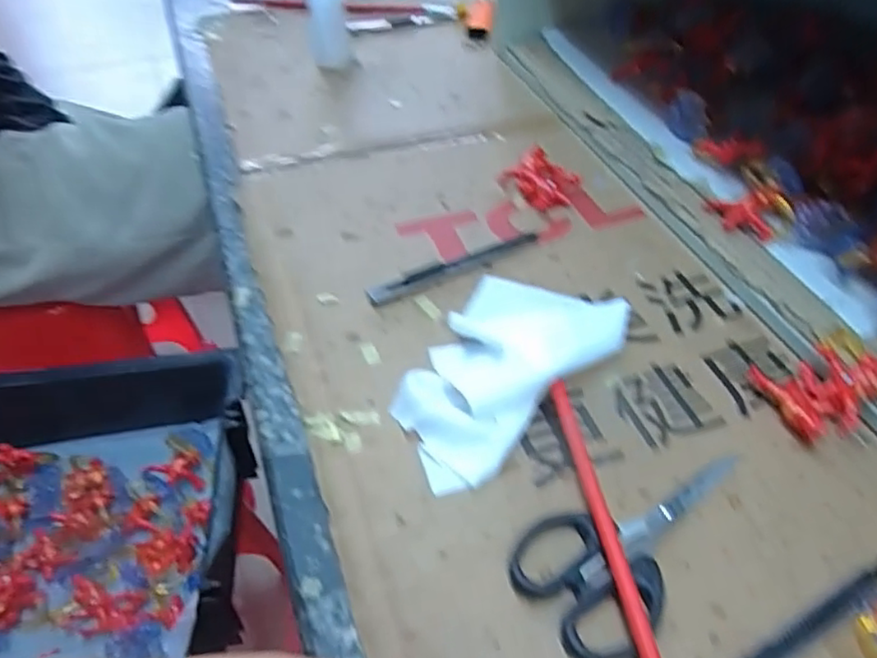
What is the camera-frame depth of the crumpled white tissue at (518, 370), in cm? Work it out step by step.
Opposite edges: (626, 301), (433, 494)
Physical span across the line of sight ≈ 14.7 cm
Span in pixels = √((626 - 433)² + (494 - 301)²) = 273 px
Focal length ≈ 640 px
Distance = focal length · physical span / span in pixels = 640 · 14.7 / 273 = 34.5 cm
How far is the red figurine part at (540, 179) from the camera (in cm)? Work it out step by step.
Opposite edges: (517, 162), (571, 205)
Physical span across the line of sight ≈ 5.1 cm
Span in pixels = √((571 - 517)² + (205 - 162)²) = 69 px
Distance = focal length · physical span / span in pixels = 640 · 5.1 / 69 = 47.3 cm
